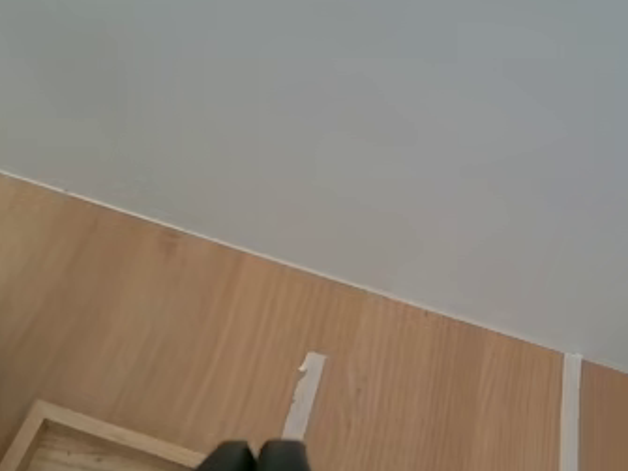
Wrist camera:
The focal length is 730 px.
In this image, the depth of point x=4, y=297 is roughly 16.9 inches.
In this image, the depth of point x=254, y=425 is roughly 16.0 inches.
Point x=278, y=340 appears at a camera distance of 17.4 inches.
